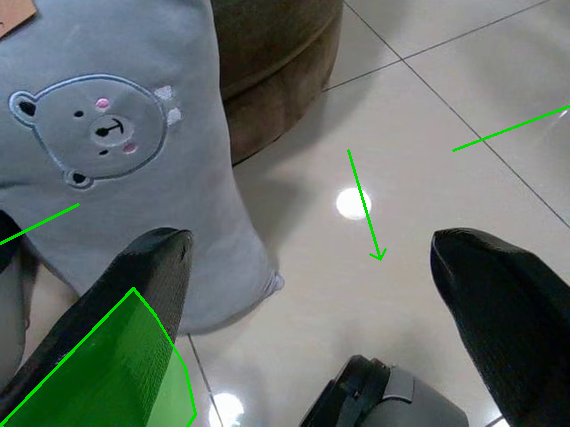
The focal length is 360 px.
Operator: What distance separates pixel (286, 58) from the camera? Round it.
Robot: 17 in, roughly.
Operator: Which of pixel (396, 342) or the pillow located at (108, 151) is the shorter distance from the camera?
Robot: The pillow located at (108, 151) is closest.
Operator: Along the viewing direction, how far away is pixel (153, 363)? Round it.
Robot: The depth is 3 in.
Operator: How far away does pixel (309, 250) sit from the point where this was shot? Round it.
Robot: Its depth is about 20 in.
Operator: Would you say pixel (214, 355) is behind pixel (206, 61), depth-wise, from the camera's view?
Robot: Yes.
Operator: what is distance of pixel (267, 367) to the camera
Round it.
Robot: Close to 17 in.
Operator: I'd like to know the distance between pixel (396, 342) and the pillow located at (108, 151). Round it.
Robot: It's about 15 in.
